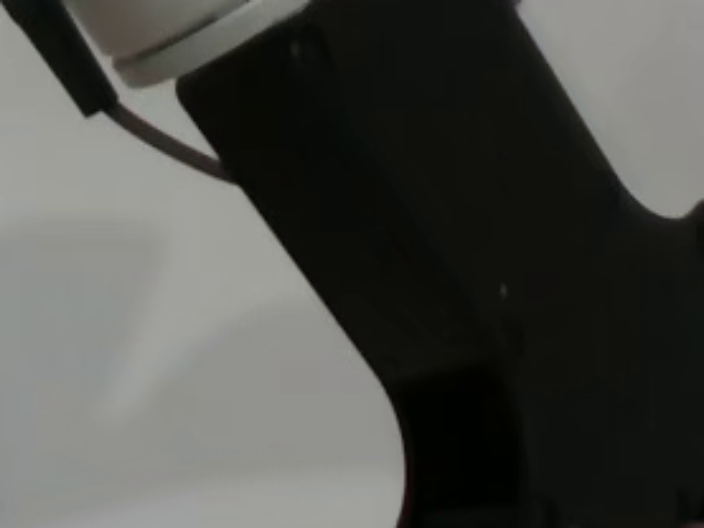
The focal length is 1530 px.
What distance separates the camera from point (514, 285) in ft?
0.73

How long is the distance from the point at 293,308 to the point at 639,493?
0.24 meters

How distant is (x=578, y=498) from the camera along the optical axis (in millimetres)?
229

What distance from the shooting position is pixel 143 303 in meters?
0.49

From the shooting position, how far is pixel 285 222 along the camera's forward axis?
0.735 ft

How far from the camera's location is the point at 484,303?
219 mm

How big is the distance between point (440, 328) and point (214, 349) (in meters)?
0.26

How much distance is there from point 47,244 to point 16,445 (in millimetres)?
80

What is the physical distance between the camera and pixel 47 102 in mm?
565

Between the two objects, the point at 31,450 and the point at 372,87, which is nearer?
the point at 372,87

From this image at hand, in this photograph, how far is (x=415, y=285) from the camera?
22.0 centimetres

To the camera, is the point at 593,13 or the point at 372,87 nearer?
the point at 372,87

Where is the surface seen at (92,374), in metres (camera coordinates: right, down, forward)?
(-0.080, 0.034, 0.477)

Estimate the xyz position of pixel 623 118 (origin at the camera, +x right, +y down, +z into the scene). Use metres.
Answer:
(0.088, -0.047, 0.494)

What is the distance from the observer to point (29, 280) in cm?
51.0

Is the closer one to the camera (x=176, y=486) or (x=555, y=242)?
(x=555, y=242)

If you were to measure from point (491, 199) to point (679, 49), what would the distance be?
307 mm

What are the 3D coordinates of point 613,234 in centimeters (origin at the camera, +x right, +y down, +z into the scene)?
(4.0, -0.5, 23.6)

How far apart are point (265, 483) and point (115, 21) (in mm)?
239

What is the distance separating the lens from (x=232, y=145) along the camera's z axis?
22.0 cm
